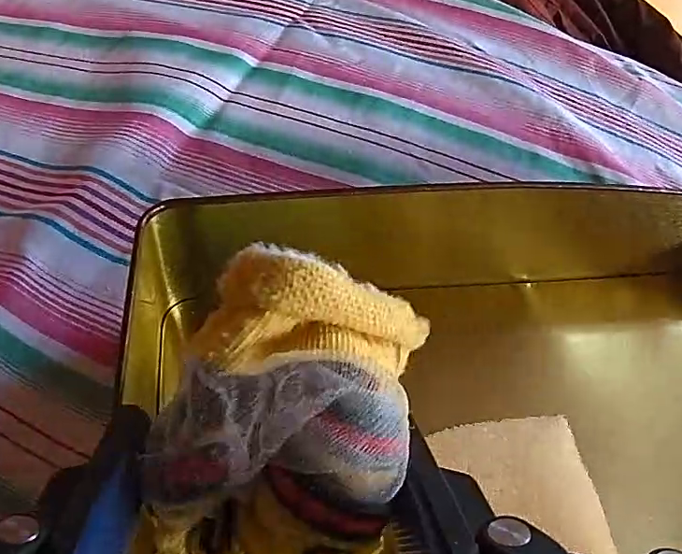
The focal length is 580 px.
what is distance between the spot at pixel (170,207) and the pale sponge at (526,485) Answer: About 0.126 metres
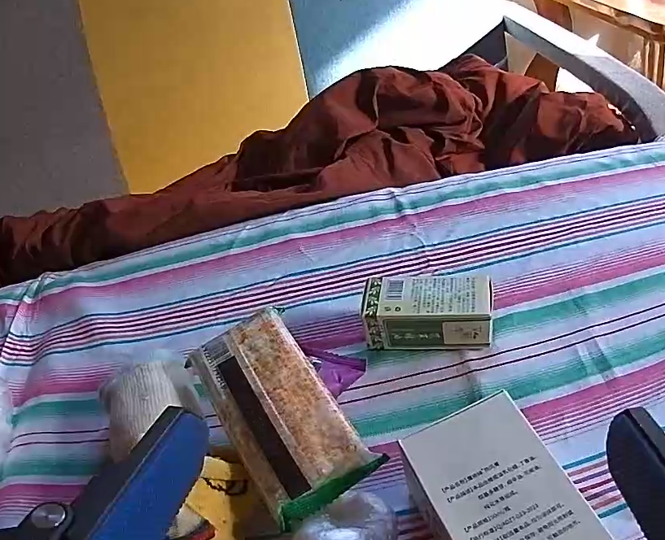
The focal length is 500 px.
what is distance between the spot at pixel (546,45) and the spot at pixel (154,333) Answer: About 0.706 metres
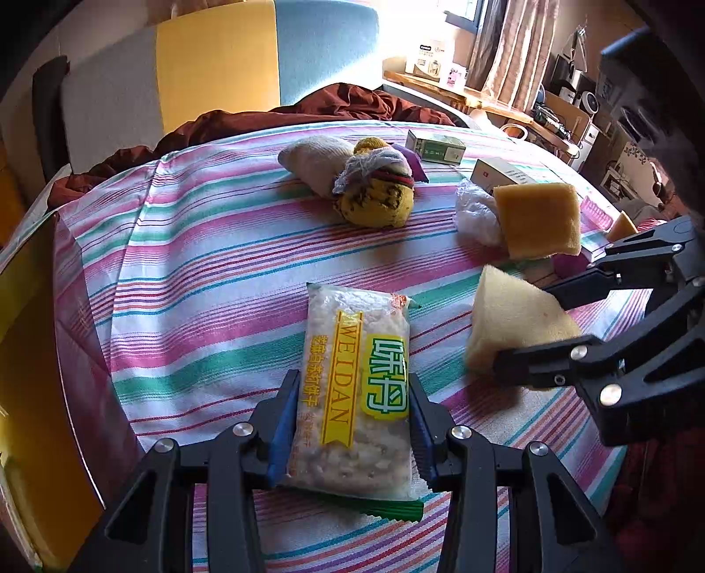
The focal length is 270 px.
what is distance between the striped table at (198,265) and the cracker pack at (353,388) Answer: About 0.135 metres
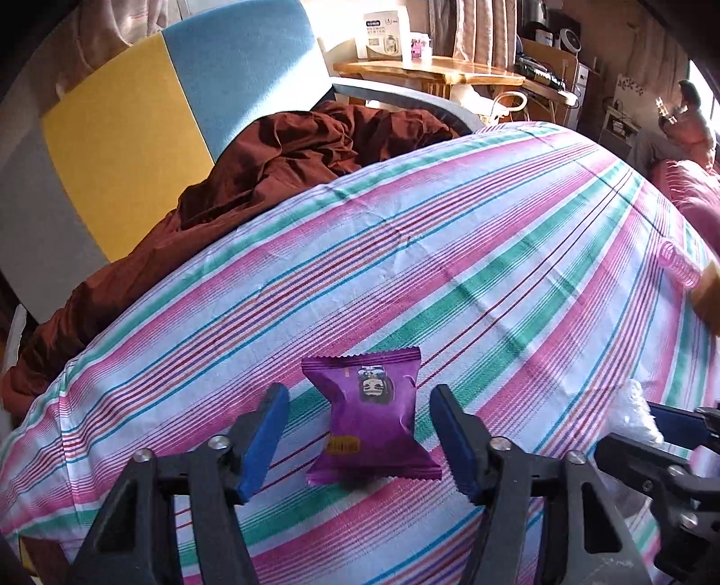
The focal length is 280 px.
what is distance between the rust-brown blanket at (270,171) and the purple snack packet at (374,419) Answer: About 0.322 metres
